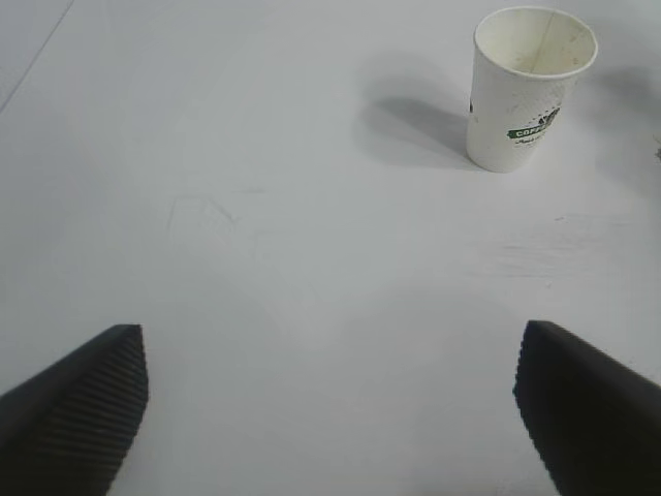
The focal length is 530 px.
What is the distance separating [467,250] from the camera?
1.310 ft

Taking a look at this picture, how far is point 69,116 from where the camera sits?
482 millimetres

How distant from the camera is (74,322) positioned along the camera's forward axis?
371mm

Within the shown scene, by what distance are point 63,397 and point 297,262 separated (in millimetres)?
307

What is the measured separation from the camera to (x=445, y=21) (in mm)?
553

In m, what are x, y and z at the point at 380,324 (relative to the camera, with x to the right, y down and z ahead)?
(0.030, 0.063, 0.367)

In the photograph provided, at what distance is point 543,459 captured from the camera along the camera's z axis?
114 mm

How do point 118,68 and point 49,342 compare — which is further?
point 118,68

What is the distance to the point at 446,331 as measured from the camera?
1.195ft

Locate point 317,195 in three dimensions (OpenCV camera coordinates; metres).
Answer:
(-0.016, -0.030, 0.430)

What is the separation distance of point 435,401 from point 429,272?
0.09 m

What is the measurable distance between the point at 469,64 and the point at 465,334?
0.922ft

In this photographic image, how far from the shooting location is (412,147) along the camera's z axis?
45.8 cm

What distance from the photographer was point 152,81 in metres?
0.51

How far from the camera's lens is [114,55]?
52.8 cm

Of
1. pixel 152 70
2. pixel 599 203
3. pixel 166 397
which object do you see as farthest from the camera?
pixel 152 70

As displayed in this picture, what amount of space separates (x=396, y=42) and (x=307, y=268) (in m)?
0.27

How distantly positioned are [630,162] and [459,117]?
0.476 feet

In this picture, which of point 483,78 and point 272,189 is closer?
point 483,78

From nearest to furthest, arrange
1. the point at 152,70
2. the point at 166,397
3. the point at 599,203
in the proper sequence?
the point at 166,397, the point at 599,203, the point at 152,70

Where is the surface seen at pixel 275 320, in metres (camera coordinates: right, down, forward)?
(-0.043, 0.061, 0.370)

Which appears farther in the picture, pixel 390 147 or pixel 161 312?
pixel 390 147

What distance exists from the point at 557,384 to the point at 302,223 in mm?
319
